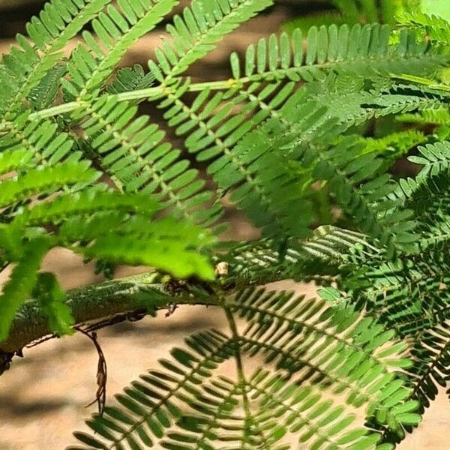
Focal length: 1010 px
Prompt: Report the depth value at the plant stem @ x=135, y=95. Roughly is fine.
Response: I'd say 17 centimeters.

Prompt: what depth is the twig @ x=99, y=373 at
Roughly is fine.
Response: It's 22 centimeters away.

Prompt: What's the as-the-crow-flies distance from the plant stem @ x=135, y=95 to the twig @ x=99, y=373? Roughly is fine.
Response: About 7 centimeters.

